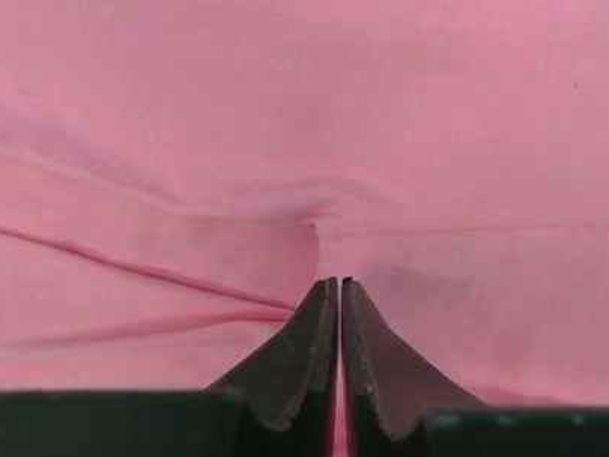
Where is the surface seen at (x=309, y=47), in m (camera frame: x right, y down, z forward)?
(0.001, -0.053, 0.174)

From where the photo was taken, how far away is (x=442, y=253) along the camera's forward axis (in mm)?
183

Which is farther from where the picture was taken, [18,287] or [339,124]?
[18,287]

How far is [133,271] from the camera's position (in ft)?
0.658

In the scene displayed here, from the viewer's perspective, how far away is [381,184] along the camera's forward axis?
178 millimetres

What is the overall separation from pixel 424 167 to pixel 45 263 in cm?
12.7

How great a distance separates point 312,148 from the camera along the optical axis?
18.0cm

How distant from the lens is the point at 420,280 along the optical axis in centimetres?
18.6

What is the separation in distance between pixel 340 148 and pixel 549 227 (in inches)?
2.70

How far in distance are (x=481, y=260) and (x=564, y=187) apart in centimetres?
3.3

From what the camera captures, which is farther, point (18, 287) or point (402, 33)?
point (18, 287)

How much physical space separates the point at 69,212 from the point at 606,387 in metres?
0.186

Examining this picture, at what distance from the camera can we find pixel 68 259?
199 millimetres

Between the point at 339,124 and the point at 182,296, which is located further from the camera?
the point at 182,296

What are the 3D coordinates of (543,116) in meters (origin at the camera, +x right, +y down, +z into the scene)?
(0.070, -0.033, 0.169)

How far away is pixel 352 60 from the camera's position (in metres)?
0.173

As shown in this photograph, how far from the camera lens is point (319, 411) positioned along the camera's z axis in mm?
71

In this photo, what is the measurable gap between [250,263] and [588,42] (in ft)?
0.401

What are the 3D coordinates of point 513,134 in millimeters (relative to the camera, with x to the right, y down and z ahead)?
(62, -28, 170)

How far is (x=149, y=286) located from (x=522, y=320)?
0.401ft

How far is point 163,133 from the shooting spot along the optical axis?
187 millimetres
